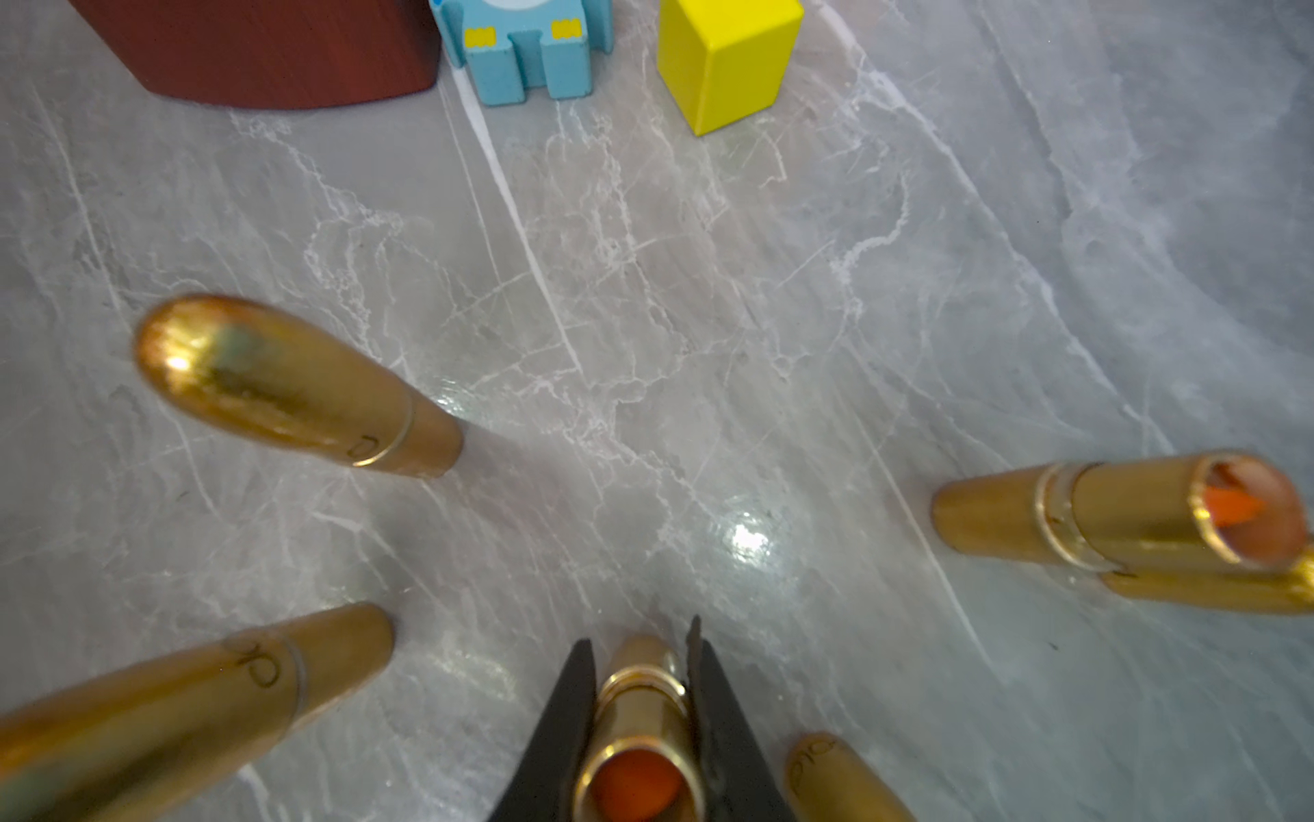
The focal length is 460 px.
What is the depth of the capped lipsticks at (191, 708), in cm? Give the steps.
Actual size ~ 1.8 cm
Edge pixels: (173, 653), (215, 782)
Apparent size = sqrt((215 - 173)**2 + (782 - 653)**2) = 136 px
Distance = focal length * actual size / apparent size = 460 * 1.8 / 136 = 6.1 cm
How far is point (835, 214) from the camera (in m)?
0.143
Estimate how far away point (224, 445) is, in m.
0.123
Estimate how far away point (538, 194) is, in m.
0.143
